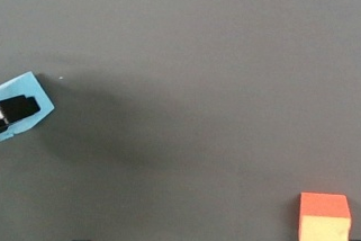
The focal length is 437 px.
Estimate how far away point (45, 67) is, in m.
0.586
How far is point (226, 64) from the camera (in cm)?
55.9
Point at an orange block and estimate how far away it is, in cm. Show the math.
Pixel: (324, 225)
Opposite edges: (298, 225), (350, 228)
Size in pixels = sqrt((350 - 298)^2 + (228 - 225)^2) = 52 px
True size ≈ 6.5 cm
Distance from the camera = focal length * true size / size in pixels = 437 * 6.5 / 52 = 54.6 cm
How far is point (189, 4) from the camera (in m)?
0.543
